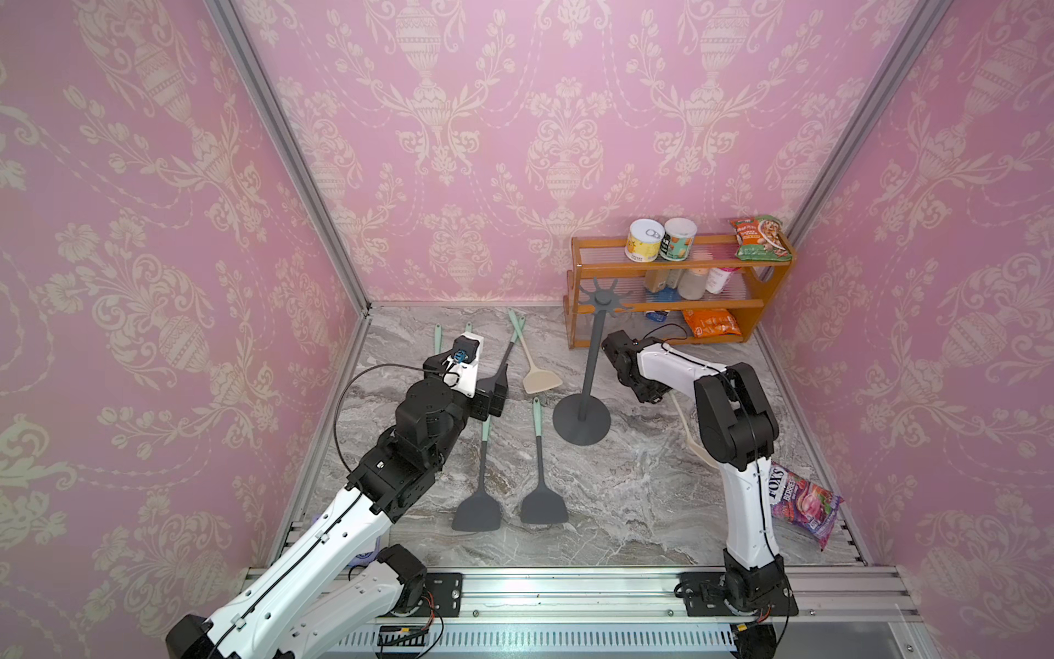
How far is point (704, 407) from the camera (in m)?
0.590
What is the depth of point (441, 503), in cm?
86.4
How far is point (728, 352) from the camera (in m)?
1.117
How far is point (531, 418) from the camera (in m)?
0.984
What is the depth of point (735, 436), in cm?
57.3
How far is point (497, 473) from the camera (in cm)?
90.5
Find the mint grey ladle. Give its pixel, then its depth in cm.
(480, 511), 85.5 cm
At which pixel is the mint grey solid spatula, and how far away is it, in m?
(545, 505), 0.835 m
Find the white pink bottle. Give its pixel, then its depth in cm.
(718, 276), 98.5 cm
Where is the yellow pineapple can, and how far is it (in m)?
(643, 245), 0.874 m
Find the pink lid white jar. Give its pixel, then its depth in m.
(693, 283), 1.007 m
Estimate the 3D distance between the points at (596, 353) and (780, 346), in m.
0.675
